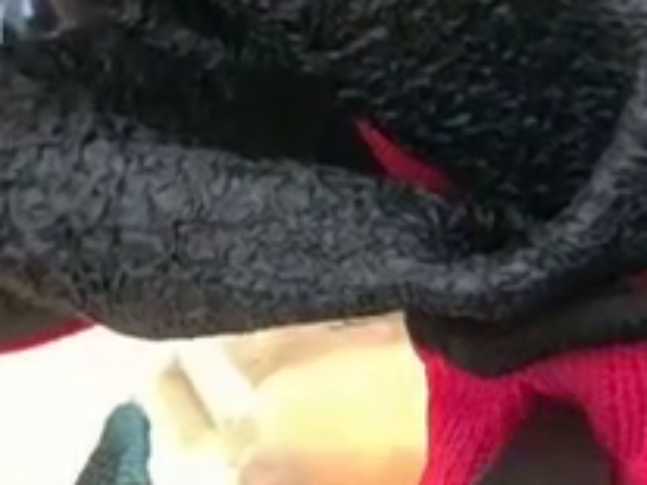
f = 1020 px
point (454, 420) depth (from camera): 9.9 centimetres
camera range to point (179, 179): 9.4 centimetres
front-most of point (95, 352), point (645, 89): point (645, 89)
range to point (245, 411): 23.6 centimetres
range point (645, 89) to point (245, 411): 16.8 centimetres
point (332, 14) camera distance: 8.4 centimetres
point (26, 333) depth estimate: 10.6 centimetres
